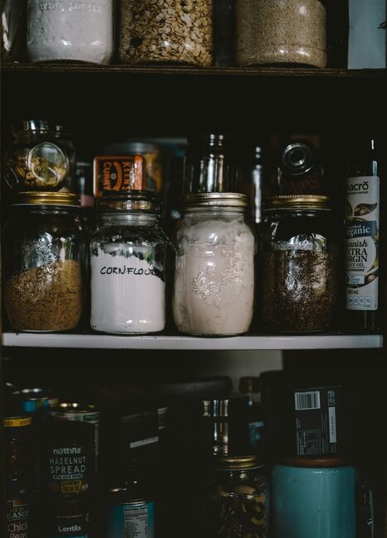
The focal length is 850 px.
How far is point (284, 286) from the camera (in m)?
1.053
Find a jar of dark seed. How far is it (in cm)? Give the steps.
Location: (297, 266)
Edge pixels: (295, 332), (298, 196)
Size in pixels = √((298 − 295)² + (332 − 196)²) = 136 px
Actual size ≈ 16.9 cm
Depth = focal length × actual size ÷ size in pixels = 850 × 16.9 ÷ 136 = 105.6 cm
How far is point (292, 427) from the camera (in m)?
1.077
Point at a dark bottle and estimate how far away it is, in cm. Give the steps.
Location: (363, 237)
Edge pixels: (363, 331), (365, 129)
Size in pixels = √((365 − 363)² + (331 − 129)²) = 202 px
Actual size ≈ 25.1 cm
Depth = focal length × actual size ÷ size in pixels = 850 × 25.1 ÷ 202 = 105.6 cm
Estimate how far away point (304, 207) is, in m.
1.068
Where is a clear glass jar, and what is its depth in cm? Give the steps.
Location: (43, 263)
Edge pixels: (43, 331), (45, 194)
Size in pixels = √((45 − 43)² + (331 − 194)²) = 137 px
Actual size ≈ 17.0 cm
Depth = focal length × actual size ÷ size in pixels = 850 × 17.0 ÷ 137 = 105.5 cm
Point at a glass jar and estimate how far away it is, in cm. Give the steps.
Location: (128, 265)
Edge pixels: (127, 333), (128, 192)
Size in pixels = √((128 − 127)² + (333 − 192)²) = 141 px
Actual size ≈ 17.4 cm
Depth = focal length × actual size ÷ size in pixels = 850 × 17.4 ÷ 141 = 104.9 cm
